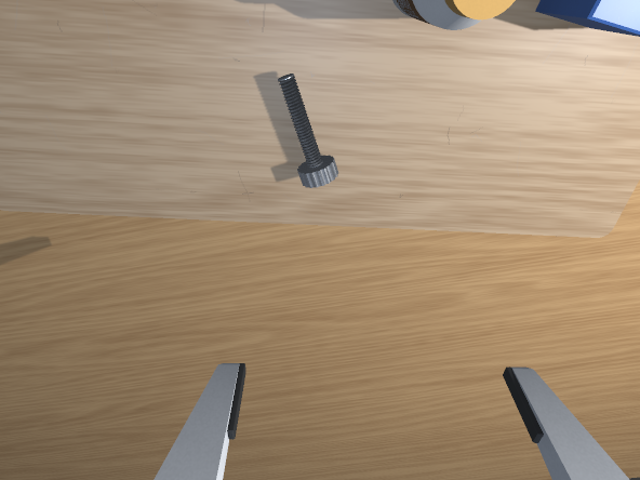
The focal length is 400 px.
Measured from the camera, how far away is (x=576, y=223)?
34.6cm

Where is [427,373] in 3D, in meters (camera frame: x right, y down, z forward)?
(0.120, 0.149, 0.451)

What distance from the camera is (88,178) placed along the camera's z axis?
1.023ft

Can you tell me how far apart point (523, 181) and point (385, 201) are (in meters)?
0.11

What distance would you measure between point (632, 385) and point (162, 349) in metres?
0.53

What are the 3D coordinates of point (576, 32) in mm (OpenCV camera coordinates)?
(170, -137, 264)

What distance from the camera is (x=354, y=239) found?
0.35 m

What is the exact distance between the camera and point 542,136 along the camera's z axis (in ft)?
0.99

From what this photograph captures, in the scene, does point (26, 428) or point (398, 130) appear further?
point (26, 428)

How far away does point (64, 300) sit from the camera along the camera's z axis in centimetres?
38.0

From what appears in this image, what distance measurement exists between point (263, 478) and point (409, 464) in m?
0.20

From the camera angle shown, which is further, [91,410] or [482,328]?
[91,410]

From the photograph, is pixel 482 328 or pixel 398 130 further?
pixel 482 328

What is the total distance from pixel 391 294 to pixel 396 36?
0.737 ft

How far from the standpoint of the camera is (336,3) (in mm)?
251

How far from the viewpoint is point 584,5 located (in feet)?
0.69

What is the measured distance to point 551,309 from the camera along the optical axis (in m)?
0.40
